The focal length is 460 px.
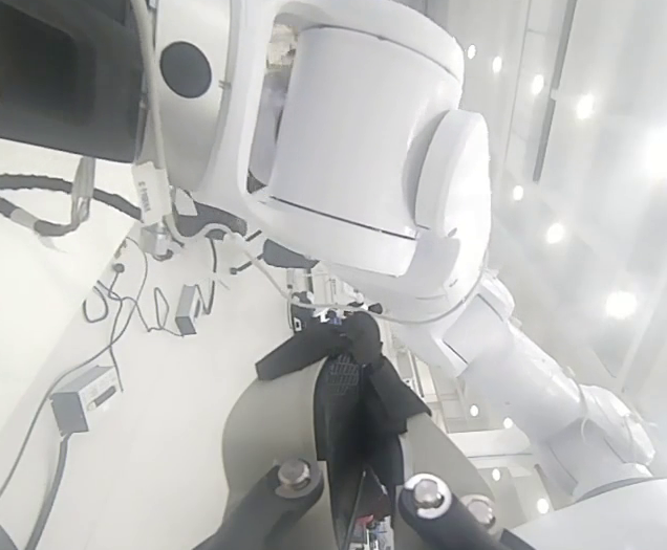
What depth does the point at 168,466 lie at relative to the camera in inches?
78.29

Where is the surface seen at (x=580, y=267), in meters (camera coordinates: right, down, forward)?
(2.712, -0.030, 5.014)

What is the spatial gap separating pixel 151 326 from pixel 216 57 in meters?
2.123

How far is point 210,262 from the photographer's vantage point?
10.221ft

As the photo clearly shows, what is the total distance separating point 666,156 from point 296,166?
4908 millimetres

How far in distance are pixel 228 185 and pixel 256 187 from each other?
3.0 cm

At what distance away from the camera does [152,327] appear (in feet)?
7.009

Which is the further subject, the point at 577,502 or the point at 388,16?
the point at 577,502

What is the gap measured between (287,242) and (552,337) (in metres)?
5.486

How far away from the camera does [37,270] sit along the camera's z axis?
1.274 ft

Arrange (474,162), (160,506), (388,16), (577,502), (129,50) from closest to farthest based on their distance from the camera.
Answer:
1. (129,50)
2. (388,16)
3. (474,162)
4. (577,502)
5. (160,506)

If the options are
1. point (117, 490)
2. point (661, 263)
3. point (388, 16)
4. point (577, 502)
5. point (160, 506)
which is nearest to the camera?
point (388, 16)

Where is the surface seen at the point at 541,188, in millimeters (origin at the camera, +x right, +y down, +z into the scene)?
(2536, -963, 5786)

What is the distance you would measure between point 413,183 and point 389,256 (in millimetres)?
32

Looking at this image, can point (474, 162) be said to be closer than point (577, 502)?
Yes

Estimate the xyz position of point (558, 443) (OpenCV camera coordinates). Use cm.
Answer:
(27.3, 20.5, 51.3)

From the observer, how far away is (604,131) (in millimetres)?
4825

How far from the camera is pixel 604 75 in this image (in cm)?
488.1

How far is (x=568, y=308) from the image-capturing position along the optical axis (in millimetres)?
5170

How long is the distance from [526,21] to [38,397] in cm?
642.0

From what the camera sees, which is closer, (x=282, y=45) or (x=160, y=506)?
(x=282, y=45)

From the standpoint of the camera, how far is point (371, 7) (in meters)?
0.200

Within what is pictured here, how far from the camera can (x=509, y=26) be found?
6.341 meters
